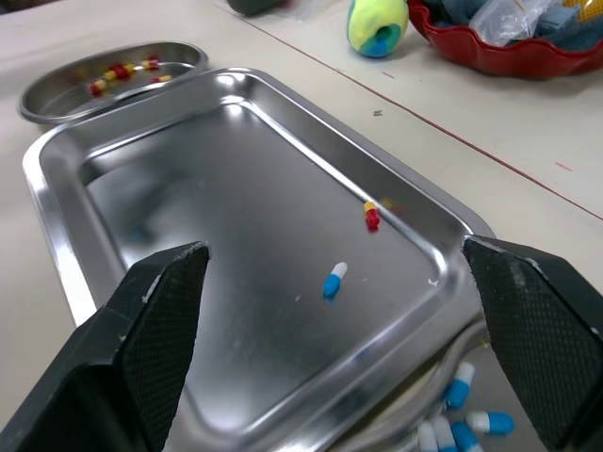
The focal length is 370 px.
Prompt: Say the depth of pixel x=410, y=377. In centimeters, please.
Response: 15.5

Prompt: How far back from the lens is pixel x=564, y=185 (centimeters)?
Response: 25.2

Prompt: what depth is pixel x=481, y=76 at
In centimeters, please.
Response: 35.9

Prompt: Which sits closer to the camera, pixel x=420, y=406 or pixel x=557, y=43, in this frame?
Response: pixel x=420, y=406

